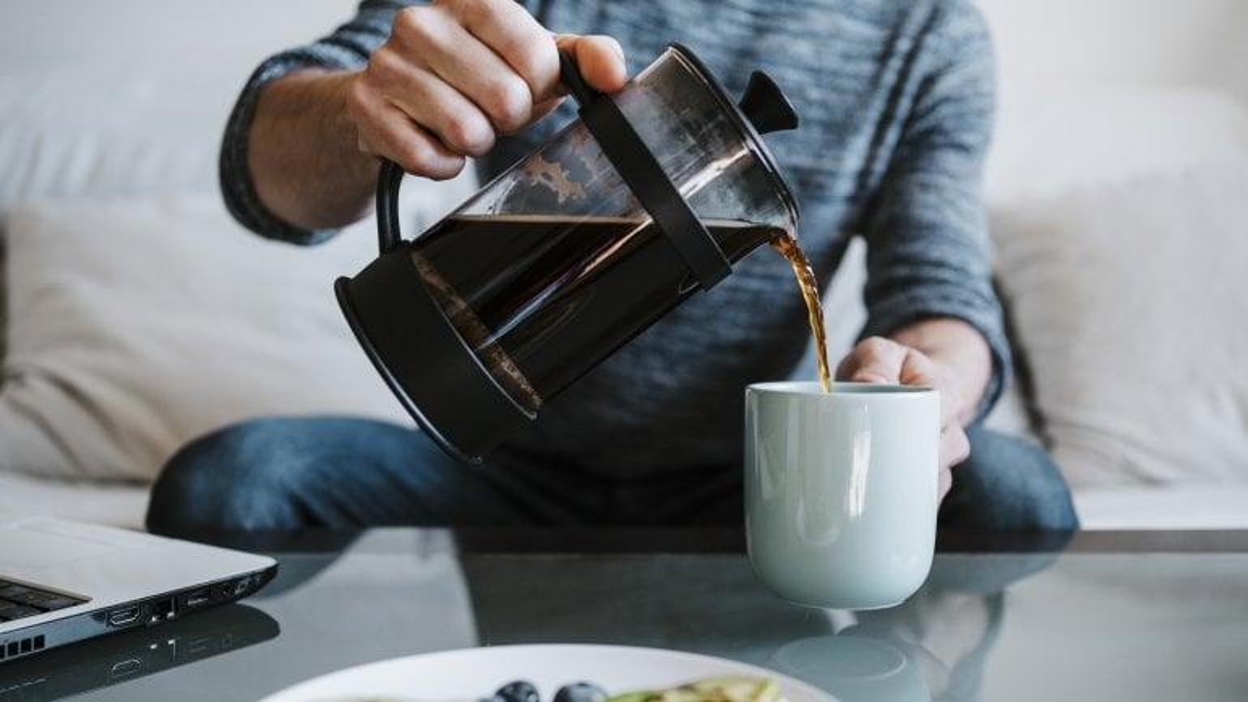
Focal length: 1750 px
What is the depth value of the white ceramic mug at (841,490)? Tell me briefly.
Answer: I'd say 31 inches.
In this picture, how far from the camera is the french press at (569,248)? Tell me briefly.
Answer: Depth: 29 inches.
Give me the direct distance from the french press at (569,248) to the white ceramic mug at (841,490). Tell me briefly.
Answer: Straight line: 6 inches.
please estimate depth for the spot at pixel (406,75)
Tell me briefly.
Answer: Somewhere near 31 inches.
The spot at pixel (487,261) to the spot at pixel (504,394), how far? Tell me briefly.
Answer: Around 2 inches, point to point.
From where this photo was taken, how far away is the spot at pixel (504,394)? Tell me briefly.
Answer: Its depth is about 30 inches.
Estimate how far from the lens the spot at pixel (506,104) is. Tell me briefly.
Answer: Approximately 30 inches.
